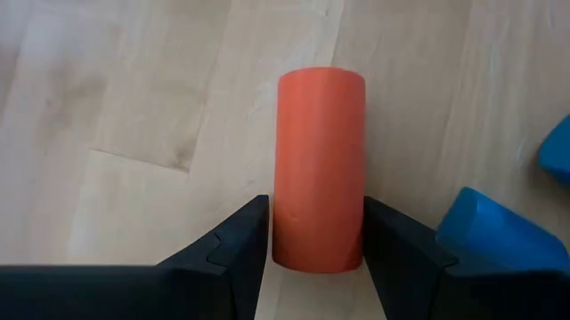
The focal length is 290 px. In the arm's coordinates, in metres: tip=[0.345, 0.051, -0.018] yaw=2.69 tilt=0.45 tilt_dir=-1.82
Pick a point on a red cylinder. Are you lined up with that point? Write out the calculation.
Red cylinder: at (318, 141)
Going straight down, the gripper lands at: (314, 213)
Offset right in the picture: about 0.002 m
Offset up in the picture: about 0.022 m
Picture right, in the arm's axes = (cos(yaw), sin(yaw)) = (cos(2.69), sin(2.69)) = (-0.900, 0.436)
Picture up, in the arm's axes = (-sin(yaw), cos(yaw)) = (-0.436, -0.900)
Move = offset right * picture right + offset up * picture up = 0.002 * (-0.900, 0.436) + 0.022 * (-0.436, -0.900) = (-0.011, -0.019) m
Goal = tip + move = (0.345, 0.051) + (-0.011, -0.019) = (0.334, 0.032) m
Distance to move = sqrt((-0.011)^2 + (-0.019)^2) = 0.022 m
Lined up (within 0.02 m)? 0.022 >= 0.02, so no
